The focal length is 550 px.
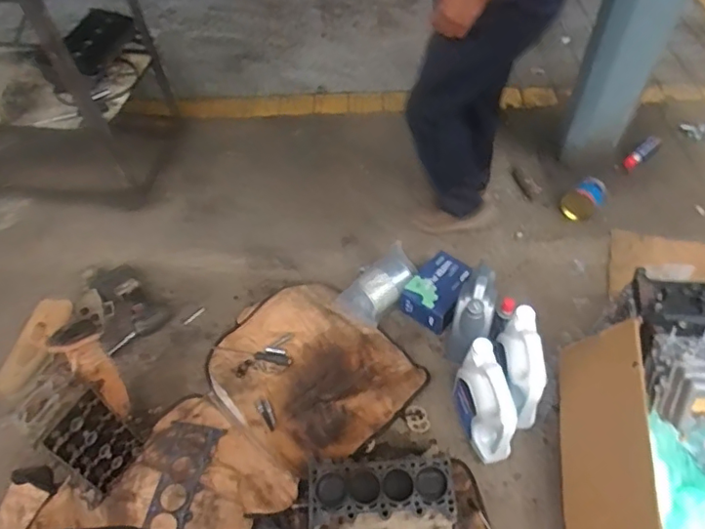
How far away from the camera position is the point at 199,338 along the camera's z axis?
1.733 meters

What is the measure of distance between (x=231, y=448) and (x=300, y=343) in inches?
14.28

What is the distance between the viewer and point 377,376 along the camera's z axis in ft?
5.264

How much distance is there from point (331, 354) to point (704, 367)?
96.0cm

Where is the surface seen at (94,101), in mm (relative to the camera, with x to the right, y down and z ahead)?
(-849, -538, 1799)

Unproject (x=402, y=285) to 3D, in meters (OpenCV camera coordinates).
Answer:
(0.157, 0.066, 1.713)

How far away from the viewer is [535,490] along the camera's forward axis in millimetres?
1427

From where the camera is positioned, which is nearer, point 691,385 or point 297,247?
point 691,385

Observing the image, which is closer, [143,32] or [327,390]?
[327,390]

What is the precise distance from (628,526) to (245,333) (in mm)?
1141

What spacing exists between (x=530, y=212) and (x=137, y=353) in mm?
1402

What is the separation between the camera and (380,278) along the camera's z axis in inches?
66.84

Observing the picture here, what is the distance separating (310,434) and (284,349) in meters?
0.300

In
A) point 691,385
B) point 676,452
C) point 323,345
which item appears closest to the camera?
point 691,385

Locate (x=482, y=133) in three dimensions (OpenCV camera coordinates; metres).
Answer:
(0.398, -0.401, 1.669)

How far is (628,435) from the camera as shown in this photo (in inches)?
48.43

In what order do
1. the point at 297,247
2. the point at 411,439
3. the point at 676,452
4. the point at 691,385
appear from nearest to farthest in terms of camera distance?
the point at 691,385, the point at 676,452, the point at 411,439, the point at 297,247

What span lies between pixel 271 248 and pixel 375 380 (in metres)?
0.585

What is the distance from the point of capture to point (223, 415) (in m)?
1.581

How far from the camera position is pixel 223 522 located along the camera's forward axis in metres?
1.402

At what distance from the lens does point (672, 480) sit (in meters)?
1.288

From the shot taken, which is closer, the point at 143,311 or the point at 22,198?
the point at 143,311

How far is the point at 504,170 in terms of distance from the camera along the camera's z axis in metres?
1.925
